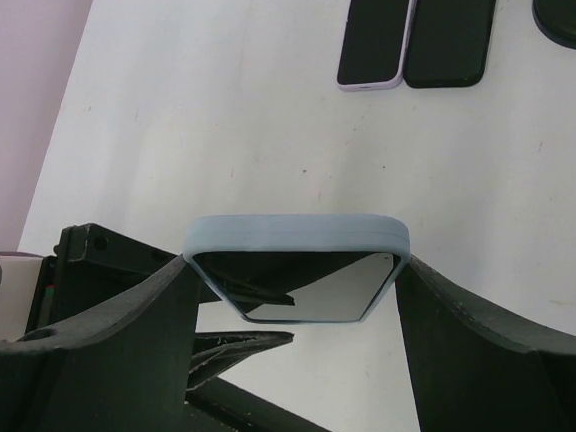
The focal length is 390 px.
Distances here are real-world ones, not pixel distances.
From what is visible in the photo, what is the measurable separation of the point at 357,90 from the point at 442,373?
1.222ft

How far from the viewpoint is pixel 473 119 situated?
0.35 meters

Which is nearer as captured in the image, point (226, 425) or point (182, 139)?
point (226, 425)

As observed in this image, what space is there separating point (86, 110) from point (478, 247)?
688 millimetres

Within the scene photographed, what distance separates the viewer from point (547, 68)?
1.075ft

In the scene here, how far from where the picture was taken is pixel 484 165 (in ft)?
1.11

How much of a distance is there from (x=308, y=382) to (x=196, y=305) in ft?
0.97

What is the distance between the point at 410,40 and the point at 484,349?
15.38 inches

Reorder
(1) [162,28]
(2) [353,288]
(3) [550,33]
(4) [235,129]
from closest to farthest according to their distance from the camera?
(2) [353,288] < (3) [550,33] < (4) [235,129] < (1) [162,28]

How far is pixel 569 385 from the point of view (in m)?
0.05

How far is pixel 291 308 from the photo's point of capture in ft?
0.61

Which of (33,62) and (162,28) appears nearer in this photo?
(162,28)

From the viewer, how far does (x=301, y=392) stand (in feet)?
1.28

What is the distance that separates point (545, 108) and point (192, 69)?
0.46 meters

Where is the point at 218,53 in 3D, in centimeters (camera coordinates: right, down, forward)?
(-9.8, -23.1, 55.7)

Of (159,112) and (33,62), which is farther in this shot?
(33,62)

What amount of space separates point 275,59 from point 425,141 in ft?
0.76

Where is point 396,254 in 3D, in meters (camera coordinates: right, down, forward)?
(0.033, 0.012, 0.117)

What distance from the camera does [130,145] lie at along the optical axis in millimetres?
623

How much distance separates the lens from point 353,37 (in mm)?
428

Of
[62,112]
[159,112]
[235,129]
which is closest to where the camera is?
[235,129]

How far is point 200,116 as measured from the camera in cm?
55.1

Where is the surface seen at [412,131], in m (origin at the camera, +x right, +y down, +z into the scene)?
(0.123, -0.084, 0.382)
